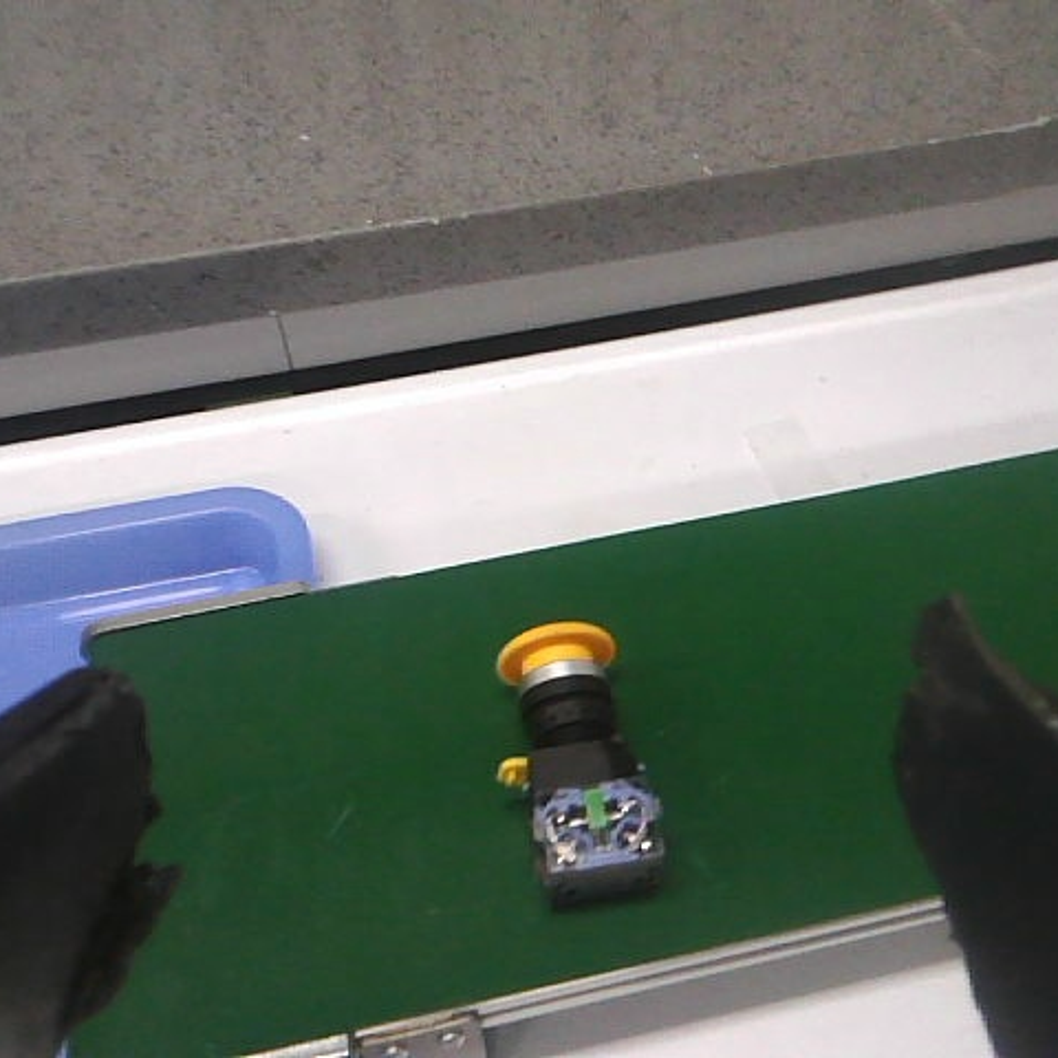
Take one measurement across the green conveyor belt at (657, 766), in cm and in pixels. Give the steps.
Real size ≈ 13.8 cm
Edge pixels: (612, 538), (694, 949)
Size in the image = sqrt((694 - 612)^2 + (949 - 538)^2) = 419 px
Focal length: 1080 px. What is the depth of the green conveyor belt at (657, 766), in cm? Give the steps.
Depth = focal length * real size / size in the image = 1080 * 13.8 / 419 = 35.6 cm
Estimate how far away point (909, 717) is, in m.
0.11
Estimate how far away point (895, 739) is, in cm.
11.1
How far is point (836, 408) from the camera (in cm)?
52.1
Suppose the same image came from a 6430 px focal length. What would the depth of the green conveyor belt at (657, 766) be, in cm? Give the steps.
Depth = focal length * real size / size in the image = 6430 * 13.8 / 419 = 211.8 cm
